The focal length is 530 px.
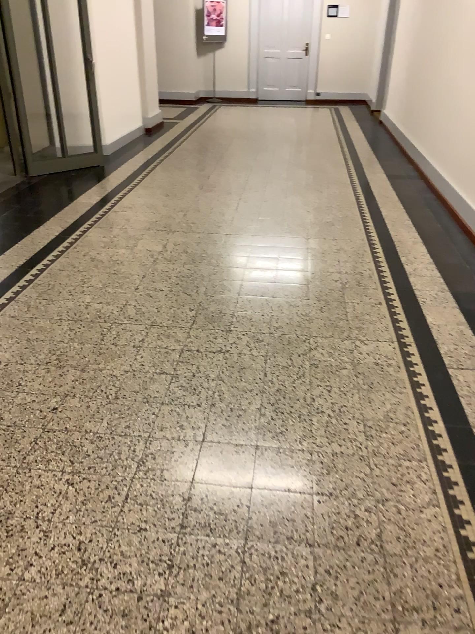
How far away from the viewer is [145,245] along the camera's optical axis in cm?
365

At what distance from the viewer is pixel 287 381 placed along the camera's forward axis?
2.28 meters

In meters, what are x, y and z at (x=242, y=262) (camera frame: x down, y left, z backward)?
(-0.31, -0.04, -3.39)

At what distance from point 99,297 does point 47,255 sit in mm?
773

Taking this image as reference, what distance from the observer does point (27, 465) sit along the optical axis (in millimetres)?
1817

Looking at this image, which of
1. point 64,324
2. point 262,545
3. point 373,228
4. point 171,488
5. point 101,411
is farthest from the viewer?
point 373,228

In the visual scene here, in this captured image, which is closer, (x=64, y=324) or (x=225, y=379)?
(x=225, y=379)

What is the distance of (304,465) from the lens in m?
1.83

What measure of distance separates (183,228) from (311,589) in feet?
9.66

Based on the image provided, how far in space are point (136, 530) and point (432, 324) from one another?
179 cm

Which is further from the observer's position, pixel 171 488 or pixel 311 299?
pixel 311 299

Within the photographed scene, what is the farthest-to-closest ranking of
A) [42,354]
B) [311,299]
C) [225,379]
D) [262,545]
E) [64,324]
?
[311,299] → [64,324] → [42,354] → [225,379] → [262,545]

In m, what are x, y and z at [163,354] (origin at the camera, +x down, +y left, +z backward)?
(0.20, 0.34, -2.45)

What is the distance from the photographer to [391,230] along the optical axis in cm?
394

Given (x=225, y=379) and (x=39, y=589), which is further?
(x=225, y=379)

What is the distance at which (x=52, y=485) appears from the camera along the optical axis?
174cm

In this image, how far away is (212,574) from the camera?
57.6 inches

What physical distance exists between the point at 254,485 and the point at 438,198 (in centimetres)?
365

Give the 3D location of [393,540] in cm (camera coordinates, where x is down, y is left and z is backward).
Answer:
(68, -47, -157)

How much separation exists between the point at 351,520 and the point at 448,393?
83 cm

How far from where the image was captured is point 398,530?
63.0 inches

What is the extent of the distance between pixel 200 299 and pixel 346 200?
2.22 m

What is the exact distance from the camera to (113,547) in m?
1.53
